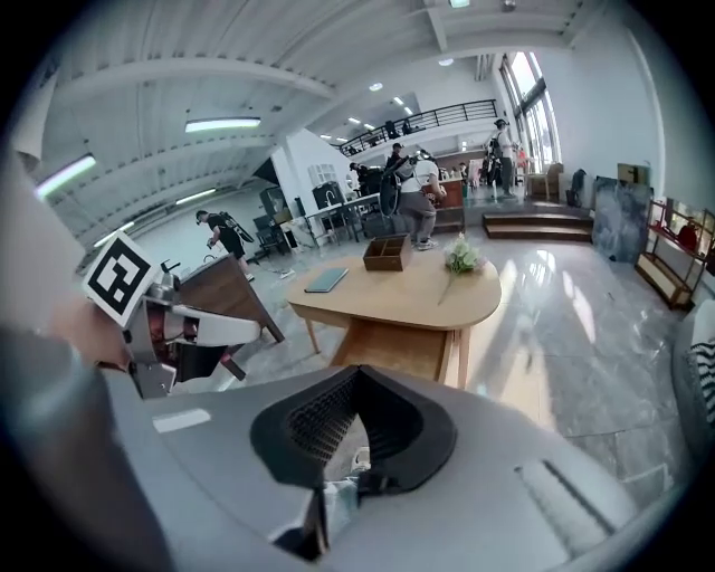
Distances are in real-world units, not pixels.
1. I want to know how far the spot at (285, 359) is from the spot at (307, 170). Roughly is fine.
13 ft
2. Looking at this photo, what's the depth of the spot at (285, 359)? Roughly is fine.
3 ft
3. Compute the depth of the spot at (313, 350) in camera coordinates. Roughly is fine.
3 ft
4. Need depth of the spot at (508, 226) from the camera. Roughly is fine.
6 ft
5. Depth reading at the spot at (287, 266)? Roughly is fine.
10 ft
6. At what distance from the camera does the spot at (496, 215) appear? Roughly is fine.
6 ft
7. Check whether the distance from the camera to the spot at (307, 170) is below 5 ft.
no
